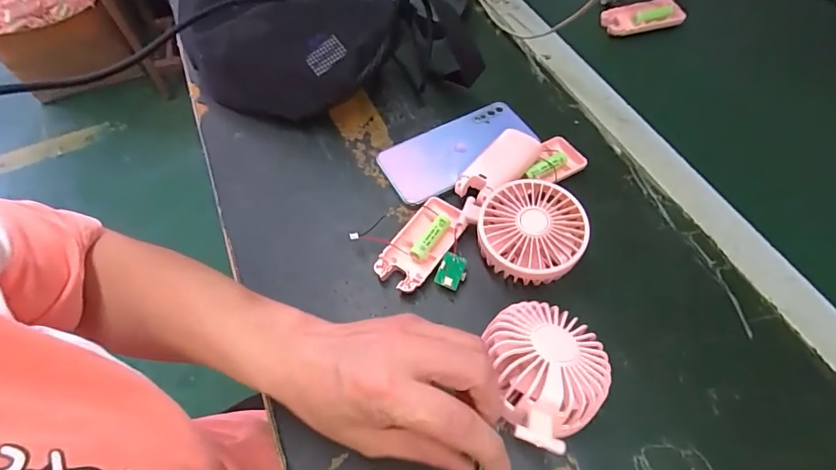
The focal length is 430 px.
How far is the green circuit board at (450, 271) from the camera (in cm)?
36.8
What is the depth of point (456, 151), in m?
0.435
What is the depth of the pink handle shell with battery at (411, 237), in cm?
38.4
